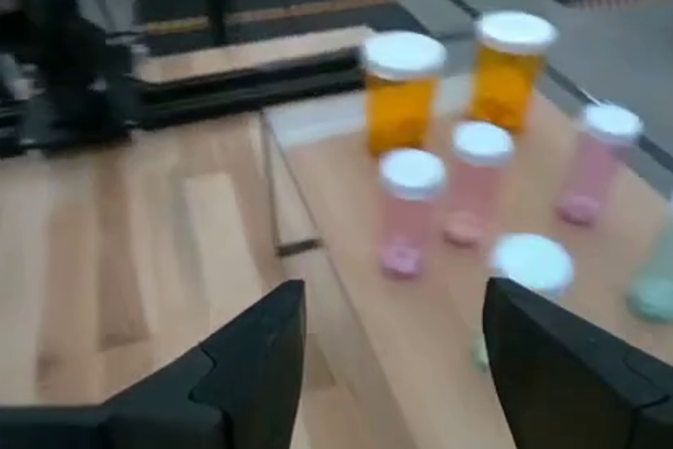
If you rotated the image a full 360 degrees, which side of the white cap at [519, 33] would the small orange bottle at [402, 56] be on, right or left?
Left
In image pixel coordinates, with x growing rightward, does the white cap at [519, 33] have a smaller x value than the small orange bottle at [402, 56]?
No
